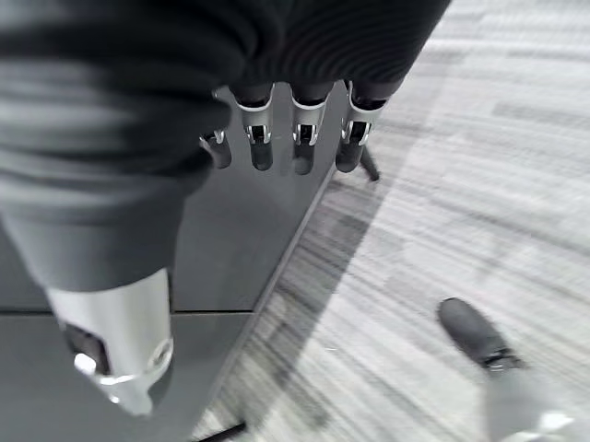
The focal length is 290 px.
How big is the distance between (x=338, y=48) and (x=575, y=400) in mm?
572

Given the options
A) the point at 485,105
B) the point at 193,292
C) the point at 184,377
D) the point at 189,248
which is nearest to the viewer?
the point at 189,248

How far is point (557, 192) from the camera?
463 millimetres

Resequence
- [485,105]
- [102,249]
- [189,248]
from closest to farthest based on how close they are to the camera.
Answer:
1. [102,249]
2. [189,248]
3. [485,105]

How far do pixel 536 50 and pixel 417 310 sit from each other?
526 mm

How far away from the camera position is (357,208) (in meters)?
0.640

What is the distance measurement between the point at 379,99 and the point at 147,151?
0.293 ft

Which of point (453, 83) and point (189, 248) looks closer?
point (189, 248)

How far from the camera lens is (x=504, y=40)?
563 mm

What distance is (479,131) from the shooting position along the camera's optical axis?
0.547 meters

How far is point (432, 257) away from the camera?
53.5cm

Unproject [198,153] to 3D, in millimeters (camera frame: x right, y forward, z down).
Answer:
(-21, 74, -21)

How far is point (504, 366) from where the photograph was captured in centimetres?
42.6

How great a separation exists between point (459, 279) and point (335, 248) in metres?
0.239

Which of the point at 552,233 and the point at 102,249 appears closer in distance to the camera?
the point at 102,249

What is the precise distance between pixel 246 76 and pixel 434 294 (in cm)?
54.4

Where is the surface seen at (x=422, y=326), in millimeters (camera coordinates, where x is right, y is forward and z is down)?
(250, 516, 162)

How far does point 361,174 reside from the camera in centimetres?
65.6

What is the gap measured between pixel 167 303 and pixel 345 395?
57.6 centimetres

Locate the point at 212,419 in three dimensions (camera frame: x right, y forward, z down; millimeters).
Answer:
(-166, 708, 446)

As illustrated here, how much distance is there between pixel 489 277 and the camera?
1.581 feet

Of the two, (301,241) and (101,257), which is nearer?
(101,257)

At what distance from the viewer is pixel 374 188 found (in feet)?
2.072
